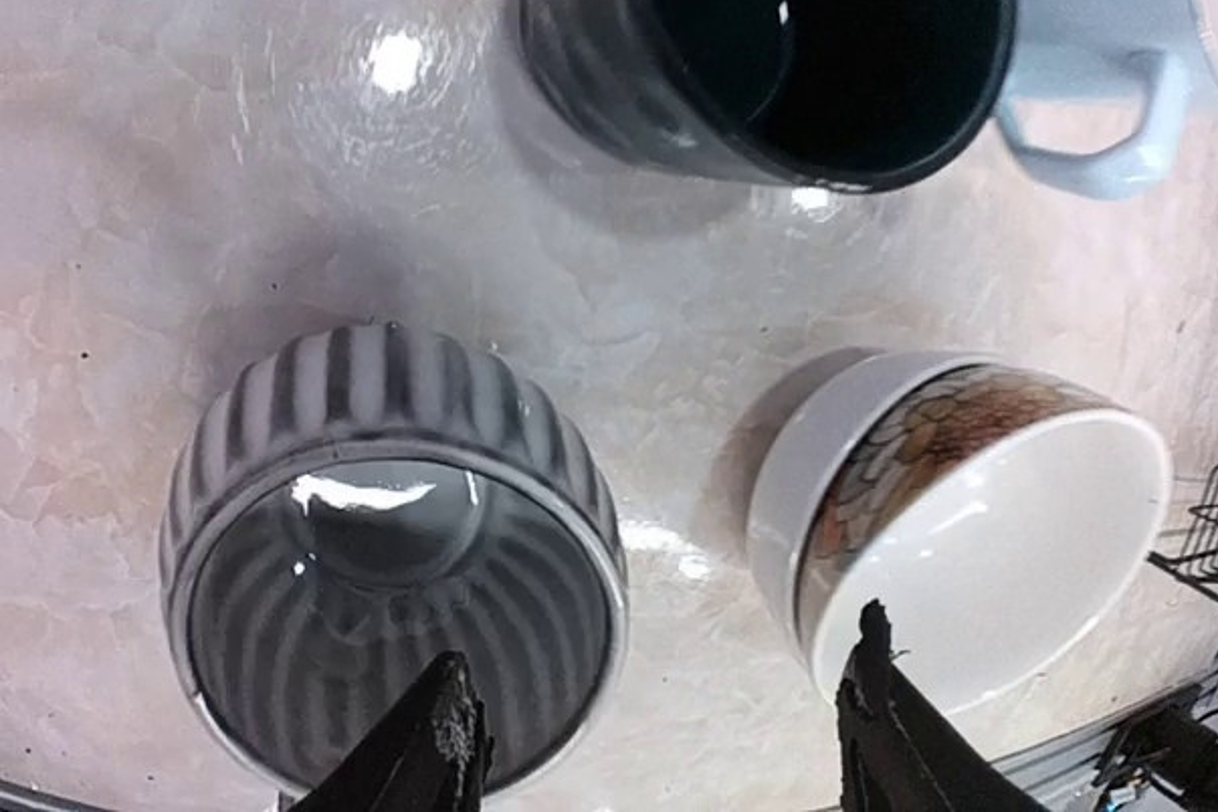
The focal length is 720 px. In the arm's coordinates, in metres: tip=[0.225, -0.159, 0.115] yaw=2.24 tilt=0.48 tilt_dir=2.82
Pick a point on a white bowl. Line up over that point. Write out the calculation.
White bowl: pixel (810, 449)
Spot straight below the gripper: (588, 585)
Gap right in the image ~ 0.074 m
Gap up in the image ~ 0.000 m
Image right, in the arm's axes = (cos(yaw), sin(yaw)) = (cos(2.24), sin(2.24)) = (-0.620, 0.784)
Image up, in the arm's axes = (-sin(yaw), cos(yaw)) = (-0.784, -0.620)
Move = gap right * image right + gap up * image up = 0.074 * (-0.620, 0.784) + 0.000 * (-0.784, -0.620) = (-0.046, 0.058) m
New position = tip + move = (0.225, -0.159) + (-0.046, 0.058) = (0.179, -0.101) m
Distance to move = sqrt((-0.046)**2 + 0.058**2) = 0.074 m
Lined up already (within 0.02 m)? 0.074 >= 0.02, so no
